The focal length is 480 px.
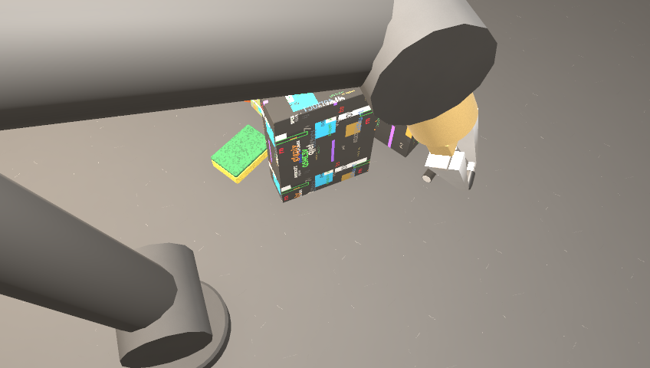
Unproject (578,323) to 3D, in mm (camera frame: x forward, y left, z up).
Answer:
(743, -388, -213)

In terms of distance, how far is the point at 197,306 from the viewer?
0.59 metres

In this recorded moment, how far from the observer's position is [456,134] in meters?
0.48

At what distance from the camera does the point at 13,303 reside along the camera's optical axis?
2.438 ft

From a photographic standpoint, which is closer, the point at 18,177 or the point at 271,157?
the point at 271,157

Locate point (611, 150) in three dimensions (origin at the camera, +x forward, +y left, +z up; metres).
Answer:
(0.913, -0.539, 0.063)

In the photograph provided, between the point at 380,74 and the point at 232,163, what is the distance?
0.53 meters

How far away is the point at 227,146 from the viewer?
868 mm

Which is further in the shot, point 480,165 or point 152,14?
point 480,165

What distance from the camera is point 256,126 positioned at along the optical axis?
0.93 metres

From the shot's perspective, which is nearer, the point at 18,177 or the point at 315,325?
the point at 315,325

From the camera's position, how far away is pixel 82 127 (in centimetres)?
91.8

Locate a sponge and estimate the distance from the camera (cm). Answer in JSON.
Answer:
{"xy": [241, 154], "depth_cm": 86.0}

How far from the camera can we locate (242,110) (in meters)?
0.95

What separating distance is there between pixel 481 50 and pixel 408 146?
1.600ft

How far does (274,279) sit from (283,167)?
17.9 centimetres

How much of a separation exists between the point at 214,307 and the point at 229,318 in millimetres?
30

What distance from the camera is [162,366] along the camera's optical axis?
66.6 centimetres

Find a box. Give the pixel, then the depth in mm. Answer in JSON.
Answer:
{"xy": [316, 139], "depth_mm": 725}
